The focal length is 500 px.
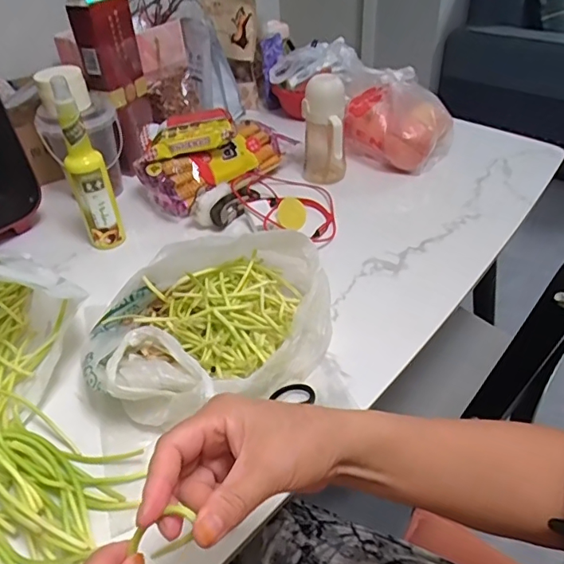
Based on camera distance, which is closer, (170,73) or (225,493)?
(225,493)

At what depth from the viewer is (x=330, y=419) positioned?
310 mm

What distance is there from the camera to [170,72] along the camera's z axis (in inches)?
38.74

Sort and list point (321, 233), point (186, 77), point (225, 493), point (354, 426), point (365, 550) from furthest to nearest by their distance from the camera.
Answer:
point (186, 77) → point (321, 233) → point (365, 550) → point (354, 426) → point (225, 493)

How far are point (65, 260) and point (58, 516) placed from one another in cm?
41.6

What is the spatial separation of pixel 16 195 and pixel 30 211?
0.035m

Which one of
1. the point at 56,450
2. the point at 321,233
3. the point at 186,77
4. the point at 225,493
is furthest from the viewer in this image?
the point at 186,77

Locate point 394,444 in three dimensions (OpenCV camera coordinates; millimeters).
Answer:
(72, 103, 316)

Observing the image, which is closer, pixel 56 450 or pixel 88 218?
pixel 56 450

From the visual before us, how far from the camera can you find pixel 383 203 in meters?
0.896

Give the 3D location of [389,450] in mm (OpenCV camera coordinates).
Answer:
(68, 107, 315)

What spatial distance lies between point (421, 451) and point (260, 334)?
0.828 ft

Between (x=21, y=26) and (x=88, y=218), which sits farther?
(x=21, y=26)

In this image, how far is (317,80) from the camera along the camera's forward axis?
0.766 m

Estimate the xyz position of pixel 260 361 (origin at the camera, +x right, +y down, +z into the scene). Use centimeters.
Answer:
(-2.3, 8.2, 51.5)

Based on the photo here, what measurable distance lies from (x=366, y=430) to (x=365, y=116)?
26.84 inches

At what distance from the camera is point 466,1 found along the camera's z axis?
183.0 centimetres

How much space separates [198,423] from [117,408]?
262 mm

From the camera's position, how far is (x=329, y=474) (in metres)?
0.304

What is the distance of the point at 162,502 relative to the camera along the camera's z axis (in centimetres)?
25.9

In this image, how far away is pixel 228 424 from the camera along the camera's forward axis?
289 mm

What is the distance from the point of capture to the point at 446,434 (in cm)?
33.6

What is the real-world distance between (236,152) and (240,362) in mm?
446
